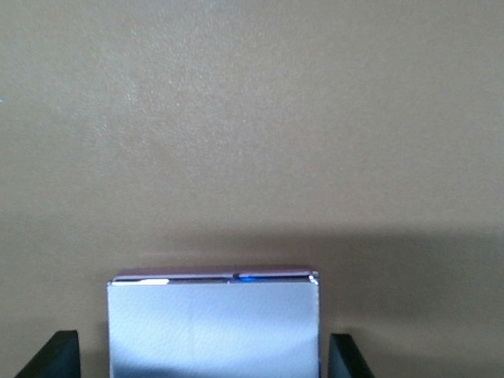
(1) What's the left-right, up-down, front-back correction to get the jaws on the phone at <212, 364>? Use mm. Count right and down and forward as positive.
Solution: [2, 2, -10]
